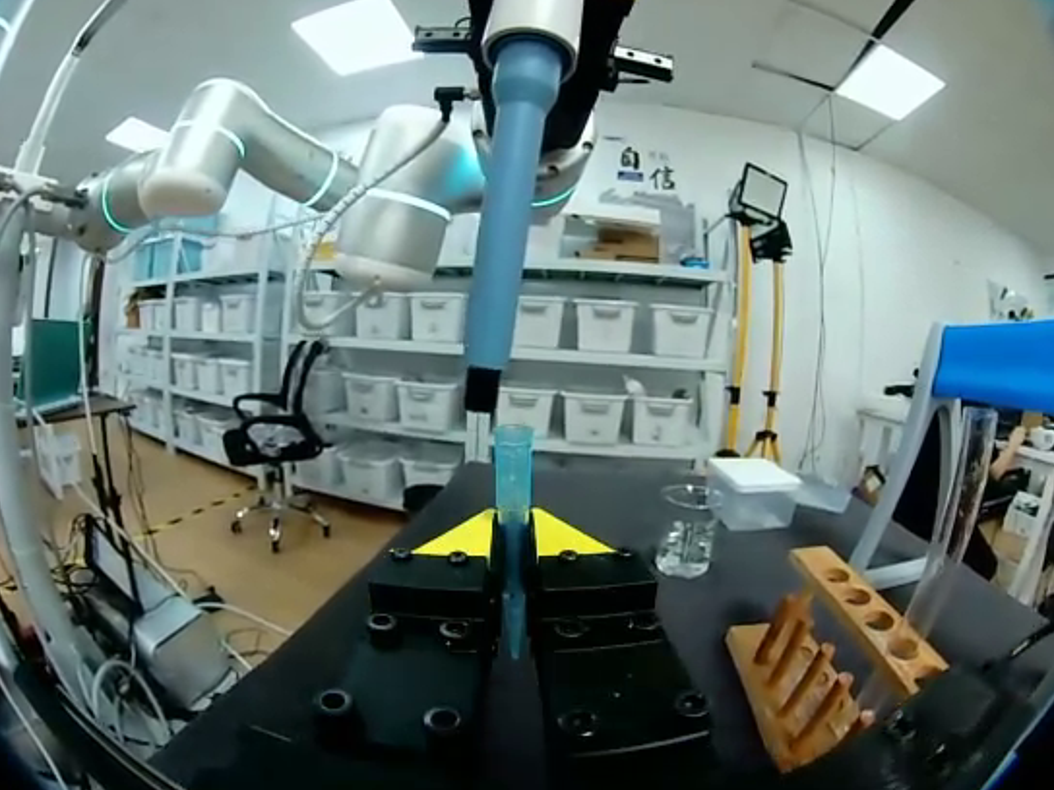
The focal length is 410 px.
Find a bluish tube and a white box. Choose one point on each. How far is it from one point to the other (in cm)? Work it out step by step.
Bluish tube: at (527, 62), depth ~ 7.6 cm
White box: at (605, 320), depth ~ 179.6 cm
Difference across the image ~ 42.1 cm
Depth difference = 179.6 - 7.6 = 172.0 cm
Total distance = sqrt(difference across the image**2 + depth difference**2) = sqrt(42.1**2 + 172.0**2) = 177.1 cm
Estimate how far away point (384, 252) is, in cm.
33.2
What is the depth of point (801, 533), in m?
0.40
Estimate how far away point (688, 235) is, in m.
2.20
